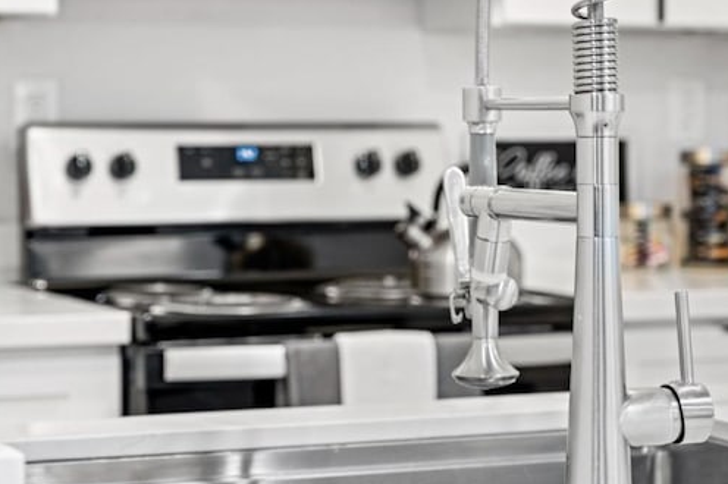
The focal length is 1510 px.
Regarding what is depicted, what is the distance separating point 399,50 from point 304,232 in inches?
19.4

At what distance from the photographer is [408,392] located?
7.53 feet

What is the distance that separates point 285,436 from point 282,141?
1.68 metres

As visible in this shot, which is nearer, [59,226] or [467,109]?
[467,109]

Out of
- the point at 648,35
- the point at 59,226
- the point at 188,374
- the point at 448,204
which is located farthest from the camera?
the point at 648,35

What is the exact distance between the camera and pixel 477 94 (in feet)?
3.46

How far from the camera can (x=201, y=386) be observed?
2250 millimetres

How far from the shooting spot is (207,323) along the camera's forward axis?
2.28m

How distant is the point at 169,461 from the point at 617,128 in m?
0.52

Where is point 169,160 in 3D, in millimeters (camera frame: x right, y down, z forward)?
(-366, -153, 2851)

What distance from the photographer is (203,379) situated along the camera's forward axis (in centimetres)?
224

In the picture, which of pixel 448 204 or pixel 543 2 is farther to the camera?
pixel 543 2

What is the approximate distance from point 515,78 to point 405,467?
2.00 meters

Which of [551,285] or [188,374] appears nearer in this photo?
[188,374]

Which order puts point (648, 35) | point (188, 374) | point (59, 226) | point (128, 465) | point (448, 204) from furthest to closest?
point (648, 35), point (59, 226), point (188, 374), point (128, 465), point (448, 204)

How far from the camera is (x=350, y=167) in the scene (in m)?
2.96

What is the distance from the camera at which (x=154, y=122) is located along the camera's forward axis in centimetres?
294

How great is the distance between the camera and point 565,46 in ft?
10.7

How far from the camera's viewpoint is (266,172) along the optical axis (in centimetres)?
293

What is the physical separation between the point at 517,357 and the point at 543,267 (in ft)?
2.61

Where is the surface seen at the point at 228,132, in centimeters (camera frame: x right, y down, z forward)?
(-26, -21, 292)

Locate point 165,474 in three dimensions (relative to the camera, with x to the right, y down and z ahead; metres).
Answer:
(-0.17, 0.20, 1.28)

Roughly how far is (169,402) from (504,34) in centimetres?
131
